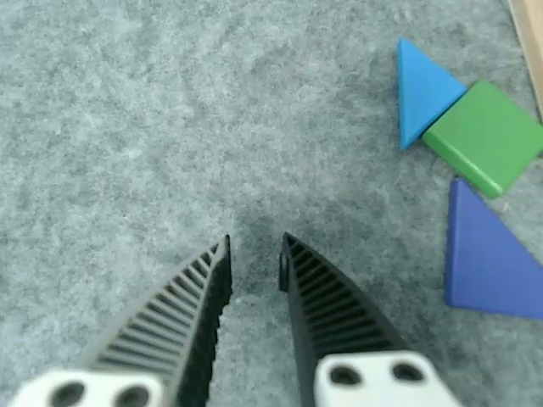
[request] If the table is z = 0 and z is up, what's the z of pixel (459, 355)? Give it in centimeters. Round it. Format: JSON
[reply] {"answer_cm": 0}
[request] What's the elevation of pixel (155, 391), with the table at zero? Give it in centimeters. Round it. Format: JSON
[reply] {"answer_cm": 8}
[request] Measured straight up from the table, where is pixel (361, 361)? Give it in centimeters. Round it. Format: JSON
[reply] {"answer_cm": 7}
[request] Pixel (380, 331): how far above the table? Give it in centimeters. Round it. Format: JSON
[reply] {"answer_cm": 6}
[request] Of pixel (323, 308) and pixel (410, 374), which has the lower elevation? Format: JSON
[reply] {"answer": "pixel (323, 308)"}
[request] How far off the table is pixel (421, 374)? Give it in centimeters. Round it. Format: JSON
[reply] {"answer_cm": 7}
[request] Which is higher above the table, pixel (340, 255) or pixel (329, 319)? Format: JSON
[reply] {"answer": "pixel (329, 319)"}
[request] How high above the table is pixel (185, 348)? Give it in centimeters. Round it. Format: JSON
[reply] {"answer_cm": 7}
